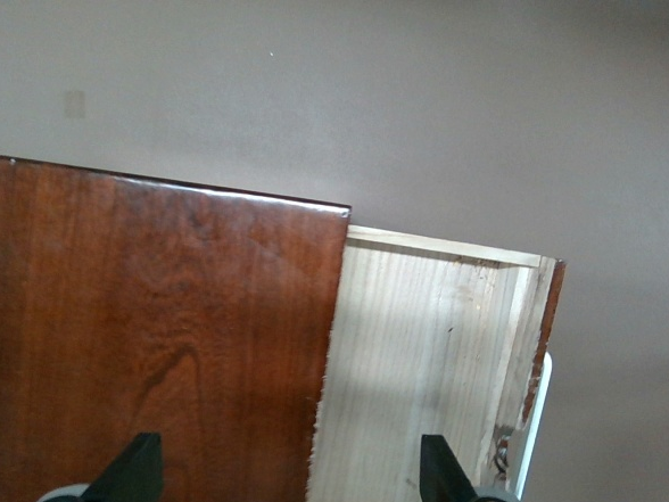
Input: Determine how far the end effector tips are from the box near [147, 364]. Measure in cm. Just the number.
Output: 18.9
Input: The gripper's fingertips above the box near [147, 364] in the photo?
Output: Nope
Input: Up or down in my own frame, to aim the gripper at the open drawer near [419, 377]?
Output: down
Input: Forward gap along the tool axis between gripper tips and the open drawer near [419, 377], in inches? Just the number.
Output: 9.6
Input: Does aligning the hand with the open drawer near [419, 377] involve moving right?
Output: Yep
